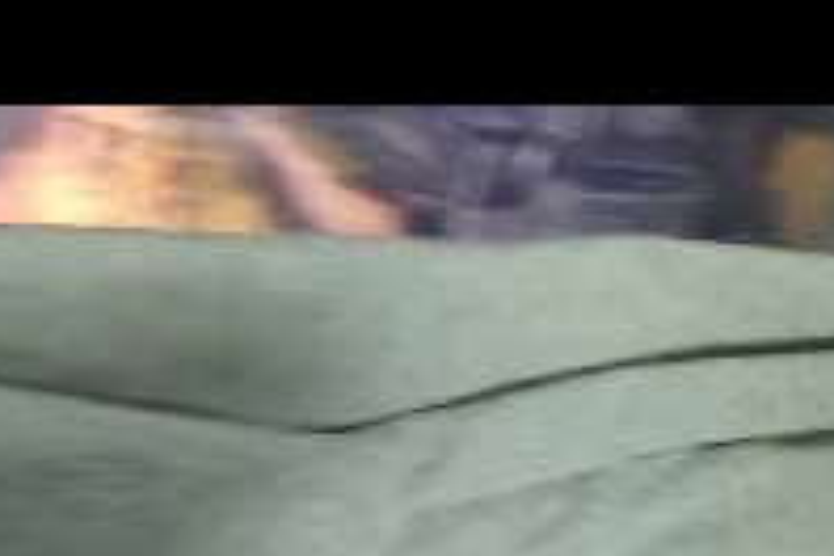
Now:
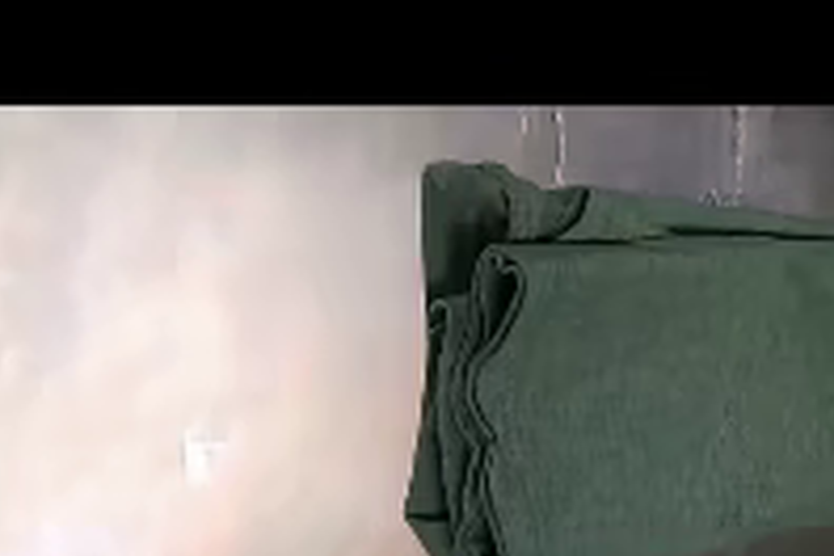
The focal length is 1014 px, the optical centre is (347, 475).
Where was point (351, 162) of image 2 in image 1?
out of view
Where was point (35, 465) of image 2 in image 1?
out of view
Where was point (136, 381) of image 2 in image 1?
out of view
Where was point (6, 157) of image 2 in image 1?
out of view
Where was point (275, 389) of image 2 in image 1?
out of view
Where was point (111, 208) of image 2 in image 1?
out of view
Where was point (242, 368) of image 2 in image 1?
out of view
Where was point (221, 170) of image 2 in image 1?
out of view
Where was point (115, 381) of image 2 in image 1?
out of view
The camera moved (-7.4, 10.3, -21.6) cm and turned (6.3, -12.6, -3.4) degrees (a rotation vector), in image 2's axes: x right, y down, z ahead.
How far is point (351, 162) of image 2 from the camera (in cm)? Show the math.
Same point in image 1: out of view, so can't triangulate
Estimated depth ≈ 42.0 cm
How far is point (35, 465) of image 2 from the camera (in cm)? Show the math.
Same point in image 1: out of view, so can't triangulate
Estimated depth ≈ 38.9 cm
